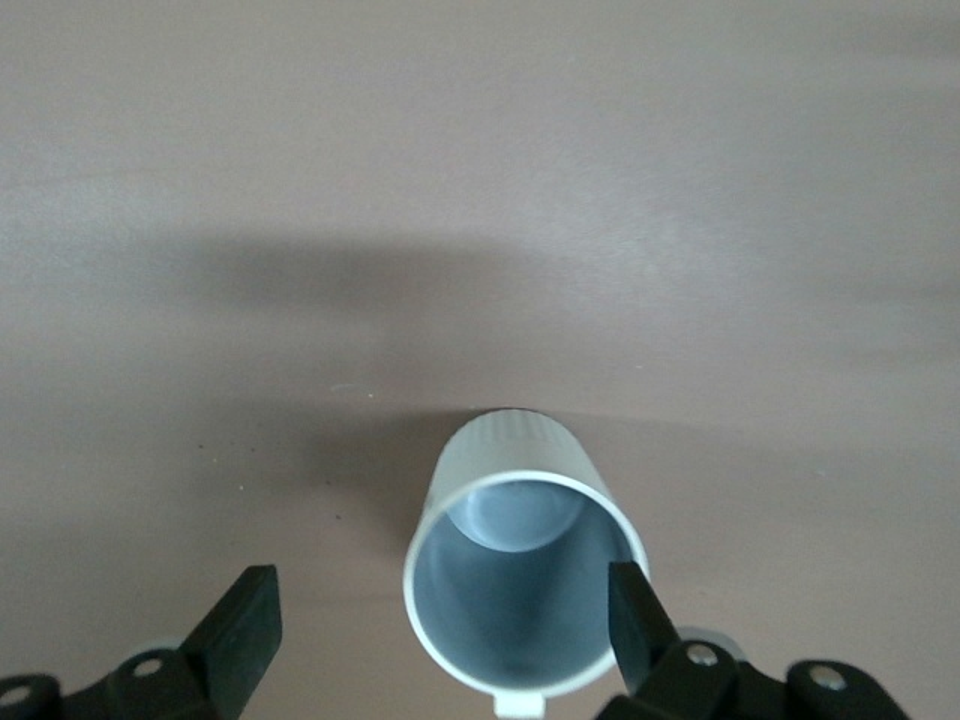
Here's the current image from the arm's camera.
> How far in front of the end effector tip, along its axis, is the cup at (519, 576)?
100 mm
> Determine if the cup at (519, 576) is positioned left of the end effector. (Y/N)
N
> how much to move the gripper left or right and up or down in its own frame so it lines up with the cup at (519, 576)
28 mm to the right, then 52 mm down
